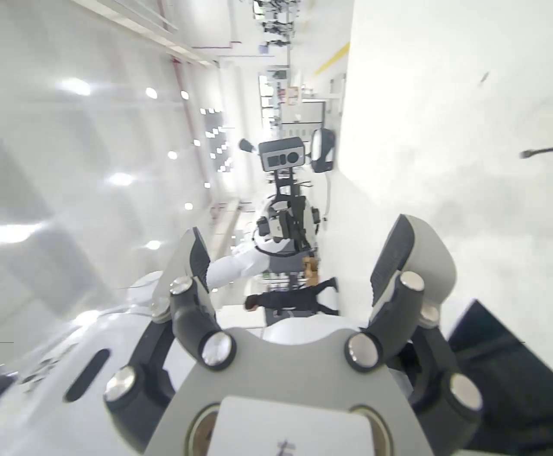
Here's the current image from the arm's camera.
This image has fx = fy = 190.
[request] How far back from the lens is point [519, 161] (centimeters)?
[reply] 16.5 cm
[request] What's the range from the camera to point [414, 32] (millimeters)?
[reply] 285 mm
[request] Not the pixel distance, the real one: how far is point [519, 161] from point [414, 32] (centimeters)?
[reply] 25.3 cm
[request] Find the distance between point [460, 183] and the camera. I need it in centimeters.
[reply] 22.1 cm
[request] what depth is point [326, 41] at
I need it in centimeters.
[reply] 305.9 cm
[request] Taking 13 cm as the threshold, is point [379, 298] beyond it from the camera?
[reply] No
